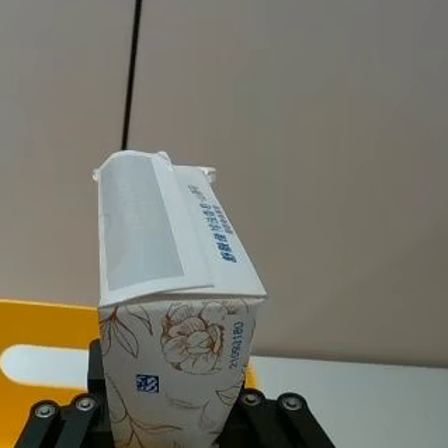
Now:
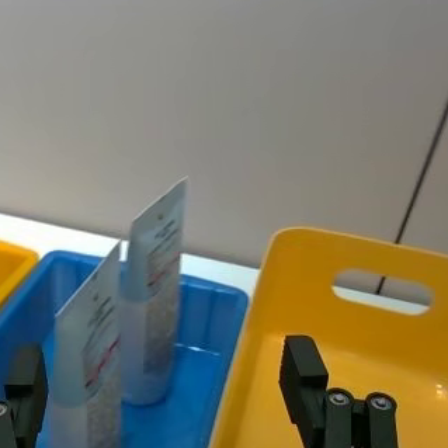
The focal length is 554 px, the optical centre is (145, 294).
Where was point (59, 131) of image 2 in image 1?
out of view
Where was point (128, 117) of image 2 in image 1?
out of view
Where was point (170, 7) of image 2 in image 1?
out of view
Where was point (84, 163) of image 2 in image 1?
out of view
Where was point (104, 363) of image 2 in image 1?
out of view
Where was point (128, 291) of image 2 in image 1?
out of view
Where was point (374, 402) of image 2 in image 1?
on the gripper
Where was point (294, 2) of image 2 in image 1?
out of view
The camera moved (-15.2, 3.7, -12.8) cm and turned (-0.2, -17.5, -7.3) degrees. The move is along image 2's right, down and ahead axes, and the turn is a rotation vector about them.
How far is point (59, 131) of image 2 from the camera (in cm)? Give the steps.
In image 1: out of view, so can't triangulate
Depth by eye ≈ 60.0 cm
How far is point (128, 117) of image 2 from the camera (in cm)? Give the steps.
In image 1: out of view, so can't triangulate
Depth by eye ≈ 57.1 cm
